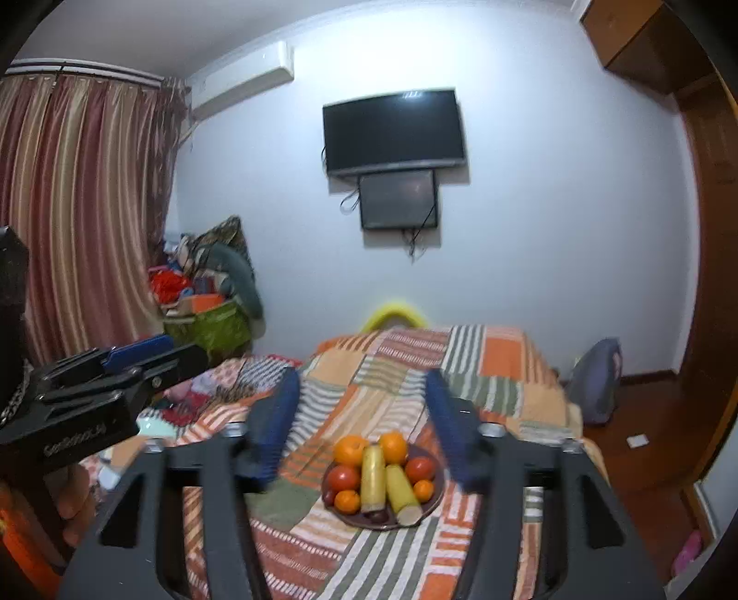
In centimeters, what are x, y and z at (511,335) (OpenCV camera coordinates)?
(45.1, 8.9, 76.7)

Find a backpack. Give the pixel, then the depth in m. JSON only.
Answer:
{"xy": [595, 383], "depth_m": 1.035}

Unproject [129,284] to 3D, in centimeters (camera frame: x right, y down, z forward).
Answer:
(-141.8, -13.6, 133.4)

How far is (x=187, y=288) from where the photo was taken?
5.018 ft

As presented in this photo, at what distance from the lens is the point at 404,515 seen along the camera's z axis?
0.953 ft

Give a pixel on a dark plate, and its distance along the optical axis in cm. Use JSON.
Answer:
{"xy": [441, 480], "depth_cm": 36.3}

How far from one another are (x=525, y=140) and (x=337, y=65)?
1.147 m

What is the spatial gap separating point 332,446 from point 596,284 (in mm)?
1545

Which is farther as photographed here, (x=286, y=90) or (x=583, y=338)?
(x=286, y=90)

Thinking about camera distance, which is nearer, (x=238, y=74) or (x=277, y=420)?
(x=277, y=420)

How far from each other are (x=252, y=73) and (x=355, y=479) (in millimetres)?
2045

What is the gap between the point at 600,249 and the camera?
1.107 meters

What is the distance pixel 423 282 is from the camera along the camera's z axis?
57.72 inches

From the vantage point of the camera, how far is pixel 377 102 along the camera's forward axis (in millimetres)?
1205

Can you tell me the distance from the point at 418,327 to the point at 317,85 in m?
1.543

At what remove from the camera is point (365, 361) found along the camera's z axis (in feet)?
2.393

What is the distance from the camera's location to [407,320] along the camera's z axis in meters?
1.514

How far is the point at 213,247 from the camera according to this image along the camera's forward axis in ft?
5.228

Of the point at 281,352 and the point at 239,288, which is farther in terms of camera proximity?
the point at 281,352
